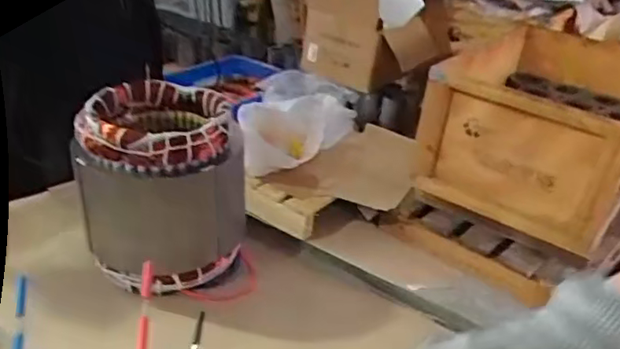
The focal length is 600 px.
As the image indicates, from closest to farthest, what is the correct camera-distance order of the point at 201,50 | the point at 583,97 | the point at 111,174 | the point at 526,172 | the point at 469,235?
the point at 111,174
the point at 526,172
the point at 469,235
the point at 583,97
the point at 201,50

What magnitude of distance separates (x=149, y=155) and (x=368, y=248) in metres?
1.362

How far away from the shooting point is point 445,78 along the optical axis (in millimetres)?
1708

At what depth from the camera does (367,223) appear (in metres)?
1.889

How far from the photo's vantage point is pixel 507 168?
169.9 centimetres

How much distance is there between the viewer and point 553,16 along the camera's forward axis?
2522 millimetres

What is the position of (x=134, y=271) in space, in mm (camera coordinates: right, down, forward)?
(-163, 91, 563)

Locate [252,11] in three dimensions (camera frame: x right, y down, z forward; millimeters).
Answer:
(-251, -710, 2624)

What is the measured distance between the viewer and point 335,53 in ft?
7.326

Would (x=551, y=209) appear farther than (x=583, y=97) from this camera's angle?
No

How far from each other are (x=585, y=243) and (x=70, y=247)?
1560mm

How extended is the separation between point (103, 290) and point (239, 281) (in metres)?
0.127

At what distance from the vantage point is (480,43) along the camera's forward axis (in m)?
2.497

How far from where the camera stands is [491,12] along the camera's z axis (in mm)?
2298

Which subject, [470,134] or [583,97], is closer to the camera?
[470,134]

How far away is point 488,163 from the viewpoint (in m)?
1.737

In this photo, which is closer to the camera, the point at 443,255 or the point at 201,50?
the point at 443,255

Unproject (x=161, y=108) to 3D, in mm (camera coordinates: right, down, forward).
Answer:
(-147, -66, 600)

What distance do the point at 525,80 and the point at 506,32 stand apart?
18.07 inches

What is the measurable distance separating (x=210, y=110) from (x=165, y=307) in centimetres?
19.2

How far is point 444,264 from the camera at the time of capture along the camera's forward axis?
5.729ft

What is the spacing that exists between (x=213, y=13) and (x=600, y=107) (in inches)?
59.15

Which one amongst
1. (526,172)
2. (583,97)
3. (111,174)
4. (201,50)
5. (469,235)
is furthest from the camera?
(201,50)
